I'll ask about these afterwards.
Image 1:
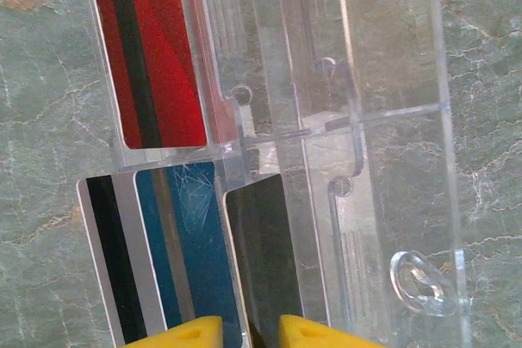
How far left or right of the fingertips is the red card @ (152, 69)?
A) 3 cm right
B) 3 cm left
B) 3 cm left
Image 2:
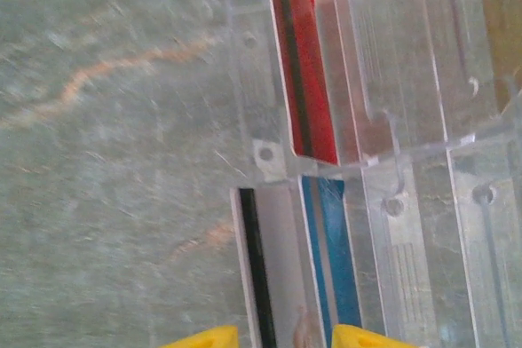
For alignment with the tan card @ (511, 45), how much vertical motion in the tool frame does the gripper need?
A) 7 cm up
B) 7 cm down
A) 7 cm up
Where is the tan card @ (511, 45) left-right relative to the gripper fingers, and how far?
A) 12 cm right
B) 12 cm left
A) 12 cm right
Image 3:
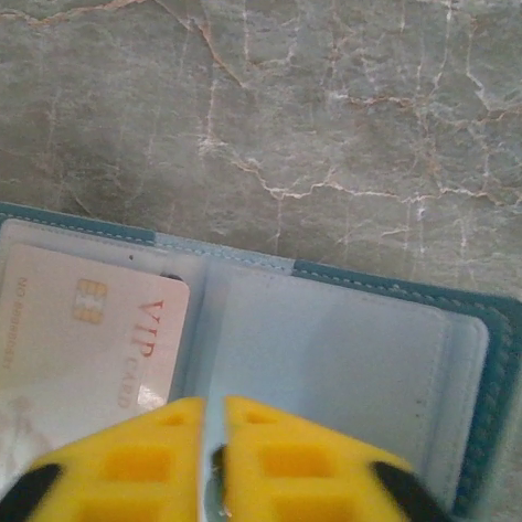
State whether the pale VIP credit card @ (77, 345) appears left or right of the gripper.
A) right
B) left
B) left
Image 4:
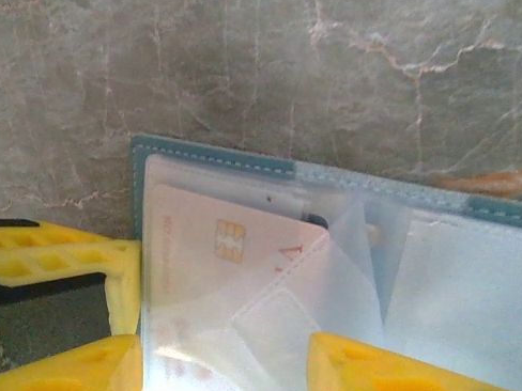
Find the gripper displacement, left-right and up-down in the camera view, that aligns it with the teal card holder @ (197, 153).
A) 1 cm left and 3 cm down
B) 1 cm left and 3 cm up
B) 1 cm left and 3 cm up
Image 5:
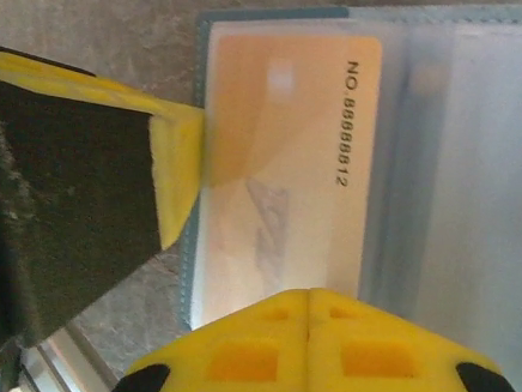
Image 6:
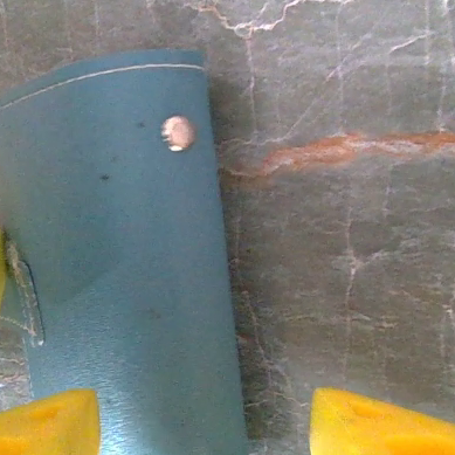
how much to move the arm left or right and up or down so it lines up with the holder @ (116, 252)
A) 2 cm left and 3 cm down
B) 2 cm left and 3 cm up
B) 2 cm left and 3 cm up
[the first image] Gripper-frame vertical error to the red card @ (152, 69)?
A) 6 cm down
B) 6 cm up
B) 6 cm up
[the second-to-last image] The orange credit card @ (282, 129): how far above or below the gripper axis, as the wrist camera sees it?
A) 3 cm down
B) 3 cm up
B) 3 cm up
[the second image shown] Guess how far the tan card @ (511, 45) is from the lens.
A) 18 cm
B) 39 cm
A) 18 cm
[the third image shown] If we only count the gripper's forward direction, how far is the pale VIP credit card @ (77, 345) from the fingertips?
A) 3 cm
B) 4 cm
A) 3 cm
